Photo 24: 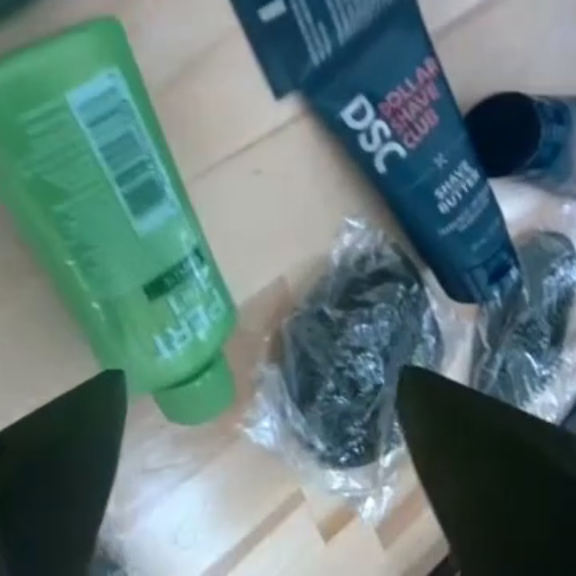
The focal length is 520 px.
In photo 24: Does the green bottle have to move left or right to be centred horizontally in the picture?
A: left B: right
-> B
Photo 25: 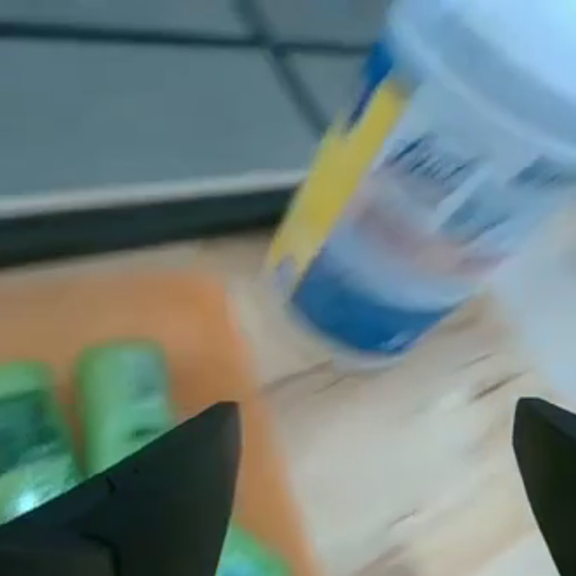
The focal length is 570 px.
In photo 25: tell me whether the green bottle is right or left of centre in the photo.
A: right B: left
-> B
